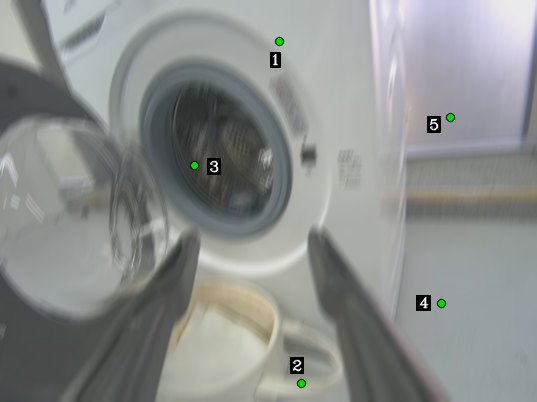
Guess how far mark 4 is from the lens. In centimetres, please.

70.8 centimeters, roughly.

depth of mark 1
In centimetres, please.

34.8 centimeters or so.

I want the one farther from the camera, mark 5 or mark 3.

I'd go with mark 5.

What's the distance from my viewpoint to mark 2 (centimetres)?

Looks like 40.0 centimeters.

